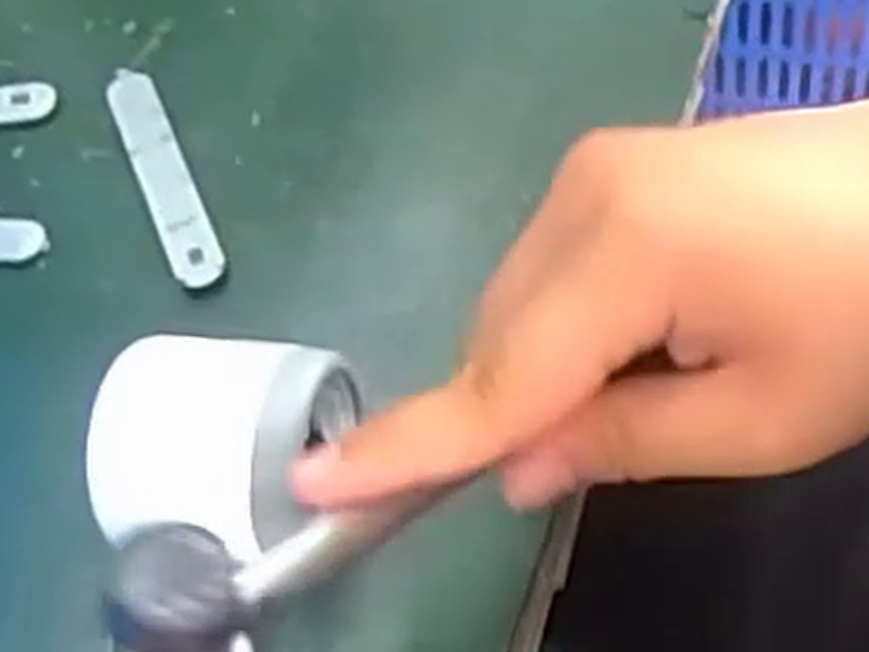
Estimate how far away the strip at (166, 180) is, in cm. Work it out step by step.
Opposite edges: (119, 69), (208, 289)
Real size ~ 7.4 cm
Size in pixels = sqrt((208 - 119)**2 + (289 - 69)**2) = 237 px
Focal length ~ 1380 px
Depth = focal length * real size / size in pixels = 1380 * 7.4 / 237 = 43.1 cm
